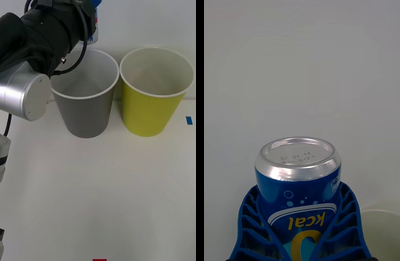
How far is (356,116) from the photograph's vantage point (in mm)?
285

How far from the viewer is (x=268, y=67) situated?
22.5 cm

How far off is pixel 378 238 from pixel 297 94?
381 millimetres

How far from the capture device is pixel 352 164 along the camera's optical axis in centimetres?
30.4

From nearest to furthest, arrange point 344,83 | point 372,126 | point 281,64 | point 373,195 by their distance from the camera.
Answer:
point 281,64
point 344,83
point 372,126
point 373,195

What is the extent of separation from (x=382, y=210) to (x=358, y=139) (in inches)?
7.72

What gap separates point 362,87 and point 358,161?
140 mm

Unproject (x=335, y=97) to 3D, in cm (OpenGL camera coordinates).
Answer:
(5.5, 5.6, -26.3)

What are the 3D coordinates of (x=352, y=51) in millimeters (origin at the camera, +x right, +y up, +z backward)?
(82, 128, -256)

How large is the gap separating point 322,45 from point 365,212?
1.158 feet

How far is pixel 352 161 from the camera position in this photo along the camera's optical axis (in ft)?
0.996

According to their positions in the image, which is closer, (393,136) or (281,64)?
(281,64)

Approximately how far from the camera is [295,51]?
23.1 cm

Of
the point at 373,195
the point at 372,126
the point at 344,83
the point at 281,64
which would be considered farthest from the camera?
the point at 373,195

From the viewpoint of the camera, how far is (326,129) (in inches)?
10.63

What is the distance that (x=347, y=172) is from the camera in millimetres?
305

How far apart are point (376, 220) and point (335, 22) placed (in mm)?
407

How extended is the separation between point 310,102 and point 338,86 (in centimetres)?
5.4

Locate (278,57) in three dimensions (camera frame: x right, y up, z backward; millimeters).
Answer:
(-33, 105, -226)

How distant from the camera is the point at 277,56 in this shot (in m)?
0.225

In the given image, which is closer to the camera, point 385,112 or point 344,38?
point 344,38

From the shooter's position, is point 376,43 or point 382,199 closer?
point 376,43

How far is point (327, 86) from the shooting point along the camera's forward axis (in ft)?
0.836
